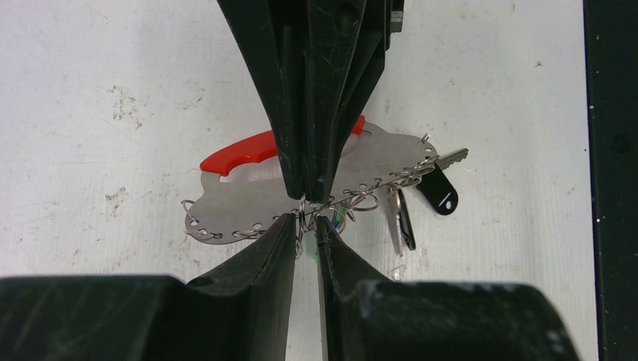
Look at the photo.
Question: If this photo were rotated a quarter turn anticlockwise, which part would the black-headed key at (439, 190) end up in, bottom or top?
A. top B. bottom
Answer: A.

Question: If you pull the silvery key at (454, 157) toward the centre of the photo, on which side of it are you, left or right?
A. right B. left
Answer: B.

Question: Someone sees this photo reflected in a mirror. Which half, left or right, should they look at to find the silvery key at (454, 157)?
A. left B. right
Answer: A.

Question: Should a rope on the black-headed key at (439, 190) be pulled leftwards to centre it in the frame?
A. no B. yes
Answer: B.

